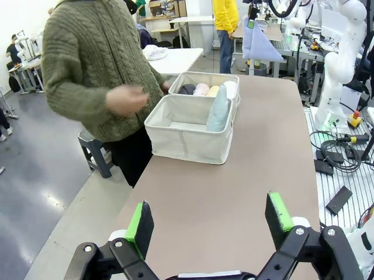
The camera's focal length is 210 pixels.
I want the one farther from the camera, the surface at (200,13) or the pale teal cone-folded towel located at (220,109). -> surface at (200,13)
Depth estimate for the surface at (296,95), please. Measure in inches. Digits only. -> 44.3
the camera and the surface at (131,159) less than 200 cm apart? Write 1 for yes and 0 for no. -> 1
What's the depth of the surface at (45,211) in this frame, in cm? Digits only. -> 153.0
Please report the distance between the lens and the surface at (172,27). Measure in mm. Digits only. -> 3910
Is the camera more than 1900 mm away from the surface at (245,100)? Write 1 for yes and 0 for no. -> 0
